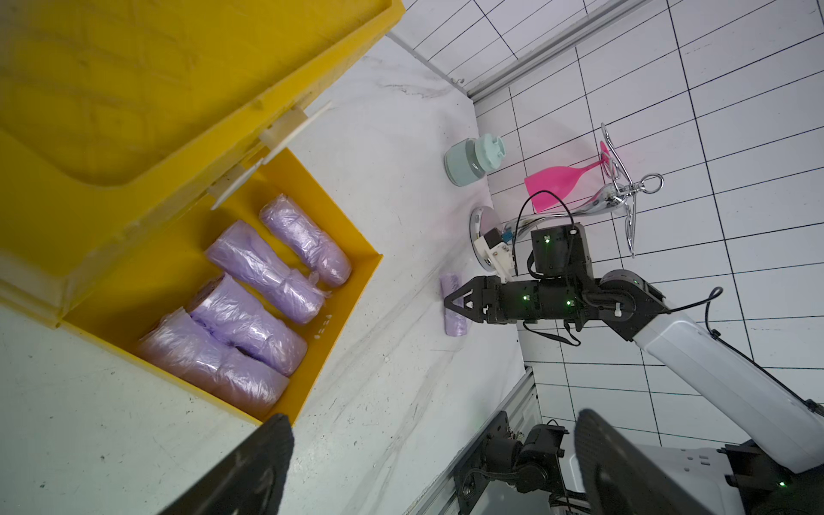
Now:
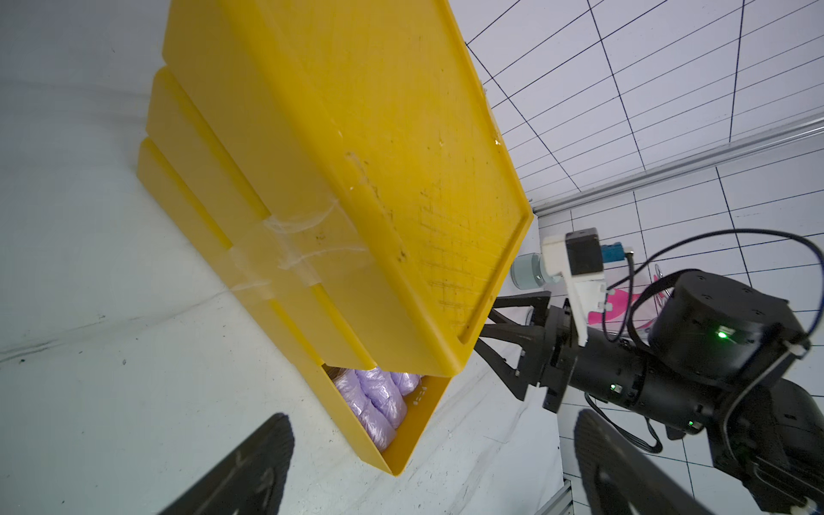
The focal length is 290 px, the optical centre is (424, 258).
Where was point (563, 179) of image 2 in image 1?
[494, 42]
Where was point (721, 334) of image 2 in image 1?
moved
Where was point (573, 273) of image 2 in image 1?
moved
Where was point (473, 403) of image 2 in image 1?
[412, 319]
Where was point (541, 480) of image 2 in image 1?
[502, 373]
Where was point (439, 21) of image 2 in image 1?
out of view
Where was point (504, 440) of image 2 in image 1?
[455, 349]
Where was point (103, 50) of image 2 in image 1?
out of view
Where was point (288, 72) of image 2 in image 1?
out of view
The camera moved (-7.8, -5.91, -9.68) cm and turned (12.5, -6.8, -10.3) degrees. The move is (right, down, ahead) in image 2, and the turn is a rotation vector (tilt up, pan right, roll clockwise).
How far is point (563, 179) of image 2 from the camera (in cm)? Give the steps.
Same point in image 1: (494, 42)
Lens distortion: small, but non-square pixels can throw off triangulation
Estimated depth ≈ 78.8 cm
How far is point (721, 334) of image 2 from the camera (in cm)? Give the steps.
Same point in image 1: it moved, so can't triangulate
Estimated depth ≈ 19.7 cm
